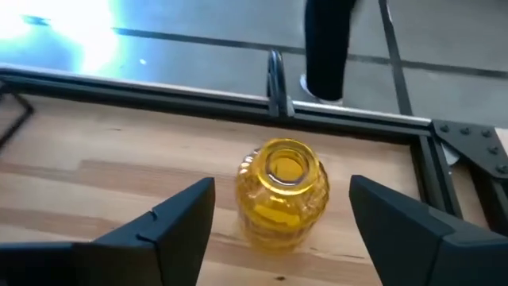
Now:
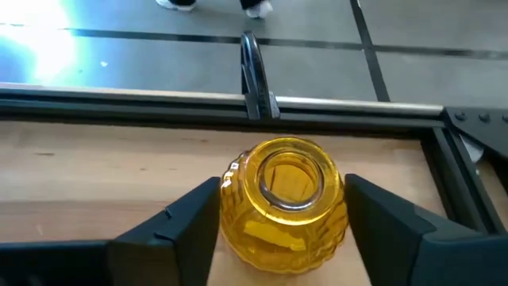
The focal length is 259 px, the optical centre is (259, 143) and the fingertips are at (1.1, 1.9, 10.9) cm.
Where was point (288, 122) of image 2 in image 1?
[301, 121]
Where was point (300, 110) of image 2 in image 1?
[311, 112]
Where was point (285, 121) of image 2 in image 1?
[298, 120]
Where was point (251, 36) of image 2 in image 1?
[280, 53]
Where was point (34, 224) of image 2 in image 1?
[107, 178]
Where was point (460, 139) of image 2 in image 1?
[441, 146]
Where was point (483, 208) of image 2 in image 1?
[449, 200]
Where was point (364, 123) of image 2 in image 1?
[364, 128]
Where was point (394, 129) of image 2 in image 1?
[388, 135]
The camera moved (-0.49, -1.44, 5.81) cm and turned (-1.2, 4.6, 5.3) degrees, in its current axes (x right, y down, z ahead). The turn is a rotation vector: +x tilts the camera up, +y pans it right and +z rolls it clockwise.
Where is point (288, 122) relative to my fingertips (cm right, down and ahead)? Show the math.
In image 1: (301, 121)
Lens distortion: small, but the shift is too small to rely on once the turn is undone
Estimated depth ≈ 21.7 cm
Right of the camera = (x − centre x) × depth / focal length = (288 − 259) × 21.7 / 259 = 2.4 cm
Down from the camera = (y − centre y) × depth / focal length = (122 − 143) × 21.7 / 259 = -1.8 cm
From the fingertips = (right, down, depth) − fingertips = (2.4, -1.8, 21.7) − (1.1, 1.9, 10.9) = (1.3, -3.7, 10.8) cm
Between the fingers? no
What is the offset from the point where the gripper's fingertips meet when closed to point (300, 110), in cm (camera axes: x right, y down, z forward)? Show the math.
In image 1: (311, 112)
Lens distortion: small
With the camera's turn undone = (311, 112) rotated by (1.2, -4.6, -5.3) degrees = (287, 103)
Shift in x = 287 − 300 = -13 px
Pixels from centre = 287 − 259 = 28 px
Depth = (focal length × move right − pixels from centre × move ahead) / shift = (259 × (-0.49) − 28 × 5.81) / (-13) = (-126.91 − 162.68) / (-13) = -289.59 / (-13) = 22.3 cm
Right of the camera = (x − centre x) × depth / focal length = (300 − 259) × 22.3 / 259 = 3.5 cm
Down from the camera = (y − centre y) × depth / focal length = (110 − 143) × 22.3 / 259 = -2.8 cm
From the fingertips = (right, down, depth) − fingertips = (3.5, -2.8, 22.3) − (1.1, 1.9, 10.9) = (2.4, -4.7, 11.4) cm
Between the fingers? no
